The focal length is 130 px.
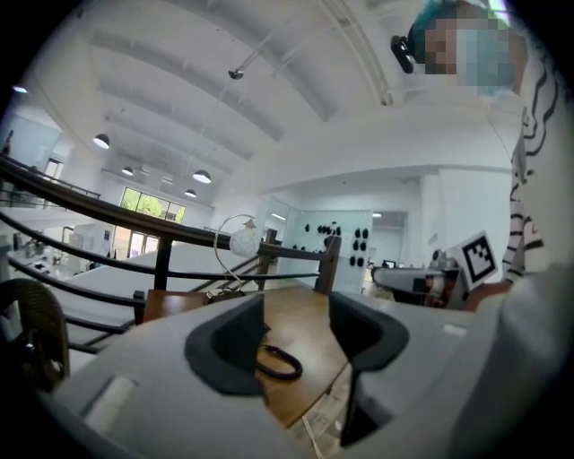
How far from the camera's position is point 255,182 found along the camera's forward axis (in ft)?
12.913

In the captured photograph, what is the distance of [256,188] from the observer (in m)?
3.765

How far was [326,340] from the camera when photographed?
443mm

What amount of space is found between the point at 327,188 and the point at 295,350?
500.5 centimetres

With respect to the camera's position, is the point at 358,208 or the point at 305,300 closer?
the point at 305,300

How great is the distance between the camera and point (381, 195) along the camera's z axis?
3.659 meters

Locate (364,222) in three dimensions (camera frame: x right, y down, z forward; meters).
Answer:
(2.286, -0.197, 3.974)

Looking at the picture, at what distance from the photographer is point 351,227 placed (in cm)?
419.7

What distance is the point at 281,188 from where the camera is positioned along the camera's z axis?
324.8cm

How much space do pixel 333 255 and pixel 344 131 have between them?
7.861 ft

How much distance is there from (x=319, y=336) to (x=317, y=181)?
251.4 centimetres

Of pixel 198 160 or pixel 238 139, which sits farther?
pixel 198 160

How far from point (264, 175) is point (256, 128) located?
1434 mm

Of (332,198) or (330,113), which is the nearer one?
(330,113)

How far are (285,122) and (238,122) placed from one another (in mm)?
1356

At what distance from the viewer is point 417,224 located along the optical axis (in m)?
2.904

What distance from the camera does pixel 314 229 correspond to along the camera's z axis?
503.9 cm

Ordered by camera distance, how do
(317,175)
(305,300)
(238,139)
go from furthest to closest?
(238,139) → (317,175) → (305,300)

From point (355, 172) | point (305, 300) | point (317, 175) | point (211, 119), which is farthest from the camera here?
point (211, 119)

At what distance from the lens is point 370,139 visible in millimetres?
1836

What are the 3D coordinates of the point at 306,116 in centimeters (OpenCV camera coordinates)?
(35.5, -282.7, 279.8)

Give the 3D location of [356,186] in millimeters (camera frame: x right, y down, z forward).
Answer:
(2146, -1406, 4160)

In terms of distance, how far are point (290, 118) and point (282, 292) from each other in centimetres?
394.6
